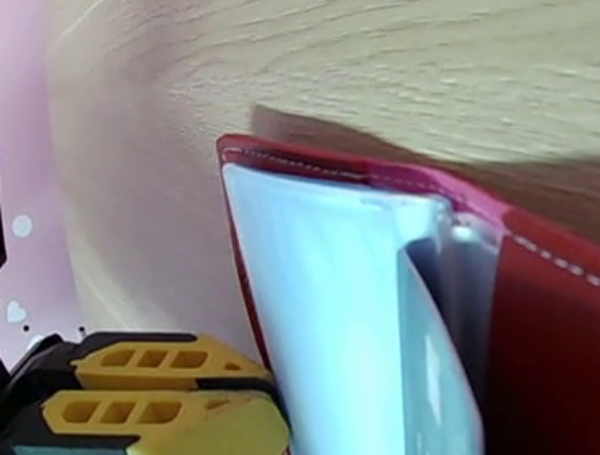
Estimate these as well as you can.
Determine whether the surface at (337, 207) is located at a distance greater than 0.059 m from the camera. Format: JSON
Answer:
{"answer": true}
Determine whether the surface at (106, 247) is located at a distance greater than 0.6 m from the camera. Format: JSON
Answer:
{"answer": false}
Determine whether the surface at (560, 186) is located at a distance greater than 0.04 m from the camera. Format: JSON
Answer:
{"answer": true}
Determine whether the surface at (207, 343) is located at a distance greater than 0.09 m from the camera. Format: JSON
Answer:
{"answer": true}
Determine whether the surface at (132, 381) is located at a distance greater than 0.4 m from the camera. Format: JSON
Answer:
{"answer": false}
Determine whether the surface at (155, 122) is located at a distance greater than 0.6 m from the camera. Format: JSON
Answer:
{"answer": false}
